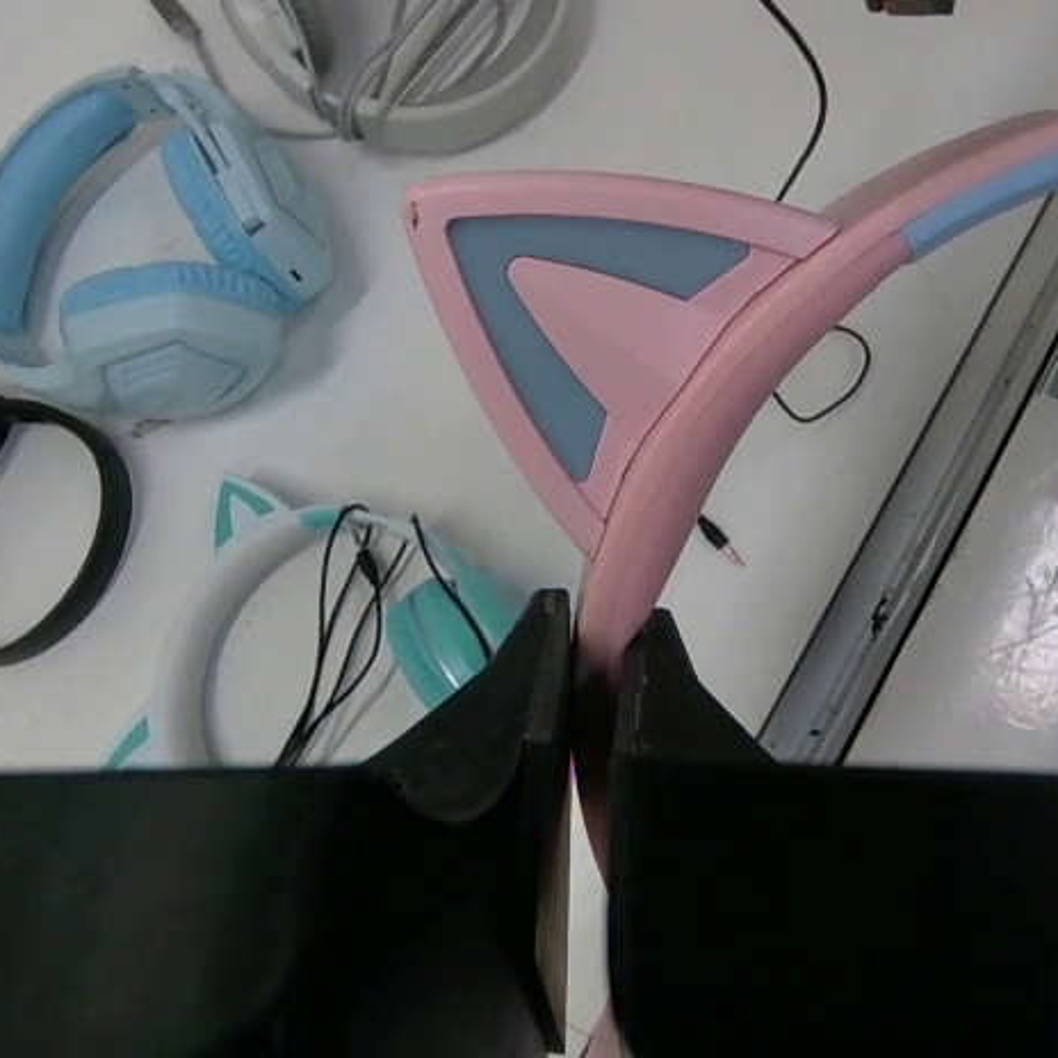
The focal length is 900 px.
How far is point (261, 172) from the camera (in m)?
0.458
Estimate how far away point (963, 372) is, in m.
0.503
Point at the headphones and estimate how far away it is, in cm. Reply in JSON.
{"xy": [169, 340], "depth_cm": 43.0}
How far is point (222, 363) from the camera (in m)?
0.452
